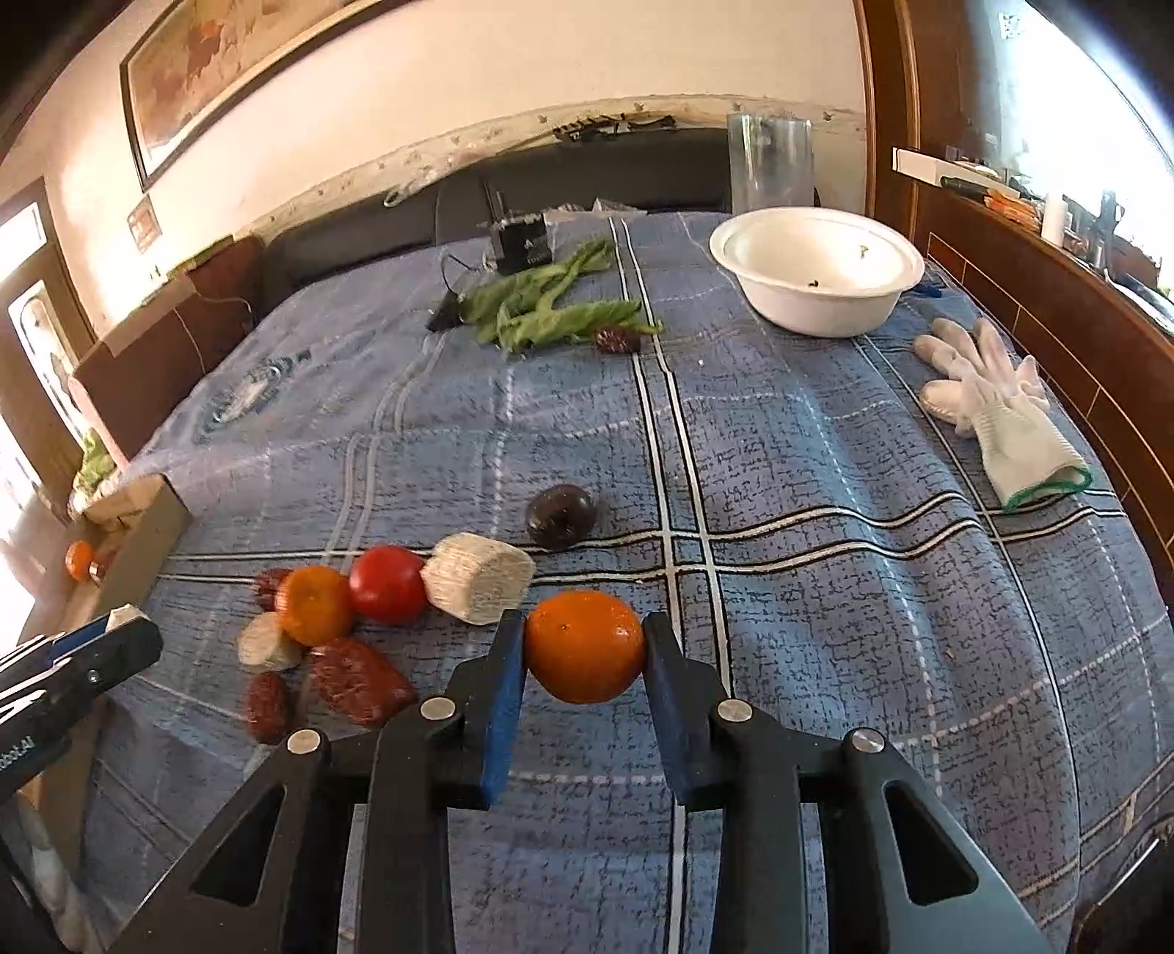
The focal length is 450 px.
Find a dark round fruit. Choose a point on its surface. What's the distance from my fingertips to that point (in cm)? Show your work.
Where the fingertips would meet: pixel (583, 630), depth ≈ 12.9 cm
Dark round fruit: pixel (560, 516), depth ≈ 16.4 cm
Ahead = object depth − fingertip depth = 16.4 − 12.9 = 3.5 cm
Right of the fingertips ≈ -0.8 cm
Down from the fingertips ≈ -3.3 cm
Distance = √(ahead² + right² + down²) = √(3.5² + (-0.8)² + (-3.3)²) = 4.9 cm
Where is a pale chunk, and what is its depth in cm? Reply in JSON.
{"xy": [481, 577], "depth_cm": 14.1}
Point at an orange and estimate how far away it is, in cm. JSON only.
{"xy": [585, 648], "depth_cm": 9.9}
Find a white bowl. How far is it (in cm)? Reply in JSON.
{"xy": [817, 270], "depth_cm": 27.5}
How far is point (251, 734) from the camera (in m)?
0.131
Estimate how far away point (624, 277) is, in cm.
35.2
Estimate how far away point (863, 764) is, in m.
0.055
